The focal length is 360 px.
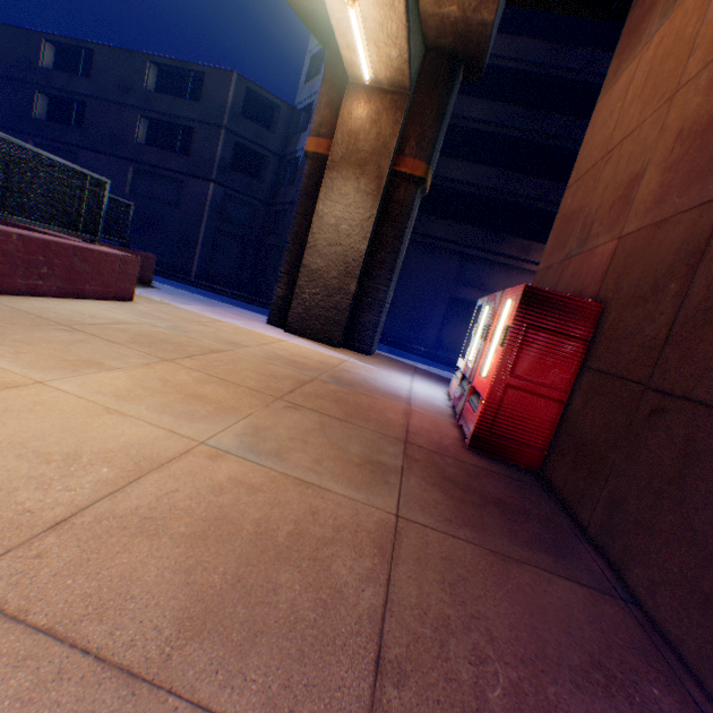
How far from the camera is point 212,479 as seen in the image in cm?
230

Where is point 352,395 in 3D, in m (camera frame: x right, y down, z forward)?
(-0.06, 0.56, 5.24)

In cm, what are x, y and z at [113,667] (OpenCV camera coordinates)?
(-78, 100, 116)

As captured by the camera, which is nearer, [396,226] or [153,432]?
[153,432]

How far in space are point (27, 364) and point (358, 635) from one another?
3.50 meters

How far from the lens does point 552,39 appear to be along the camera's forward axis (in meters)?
18.0

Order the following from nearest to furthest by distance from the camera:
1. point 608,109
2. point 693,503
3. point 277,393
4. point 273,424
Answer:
point 693,503 < point 273,424 < point 277,393 < point 608,109

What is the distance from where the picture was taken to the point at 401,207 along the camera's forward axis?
902 centimetres

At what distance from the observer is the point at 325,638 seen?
4.82 feet

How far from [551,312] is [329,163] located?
6.96m

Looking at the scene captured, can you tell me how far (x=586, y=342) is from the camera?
405cm

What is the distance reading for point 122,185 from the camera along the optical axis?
22.2 metres

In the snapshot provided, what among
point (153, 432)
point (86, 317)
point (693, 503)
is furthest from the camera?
point (86, 317)

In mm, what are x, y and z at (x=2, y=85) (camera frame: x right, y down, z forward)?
(-22542, -17264, 22900)

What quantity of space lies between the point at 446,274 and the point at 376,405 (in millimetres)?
16164

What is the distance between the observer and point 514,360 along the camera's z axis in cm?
420

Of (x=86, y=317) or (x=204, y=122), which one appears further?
(x=204, y=122)

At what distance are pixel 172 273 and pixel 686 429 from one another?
2383cm

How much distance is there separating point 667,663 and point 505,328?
3.03 m

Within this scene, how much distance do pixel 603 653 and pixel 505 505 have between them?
1.34 m

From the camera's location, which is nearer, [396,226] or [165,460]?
[165,460]

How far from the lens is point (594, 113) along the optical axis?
6.43 m

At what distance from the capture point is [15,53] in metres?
22.5
